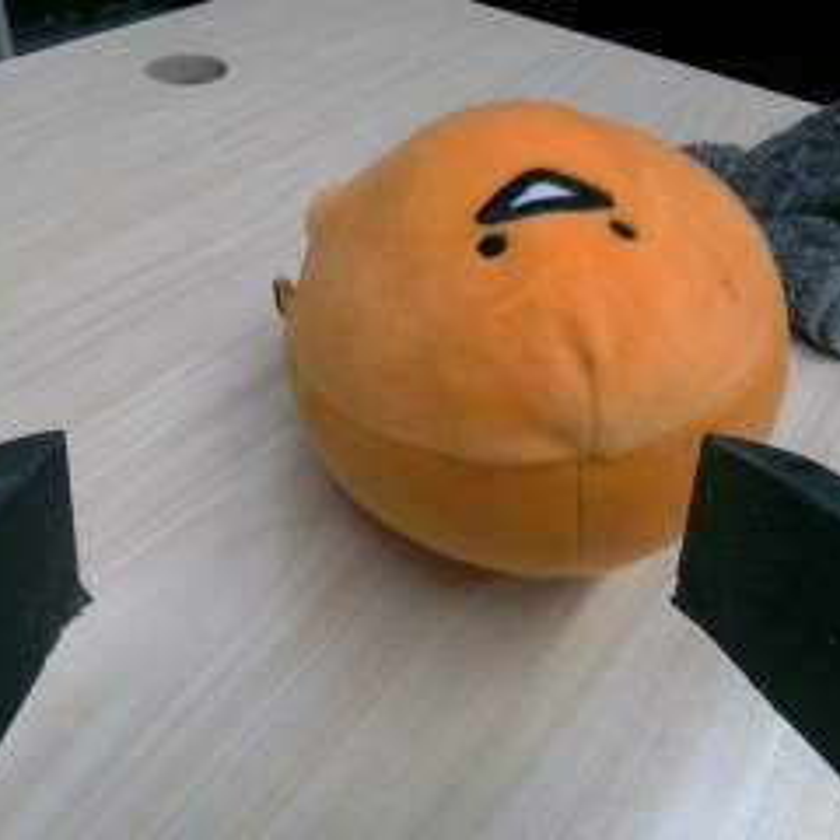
> i need the depth for the plush at (540, 330)
Report lengths in mm. Tell me briefly.
Somewhere near 142 mm.
> Please work out how wide the plush at (540, 330) is. Report lengths in mm. Tell me briefly.
Maybe 110 mm.
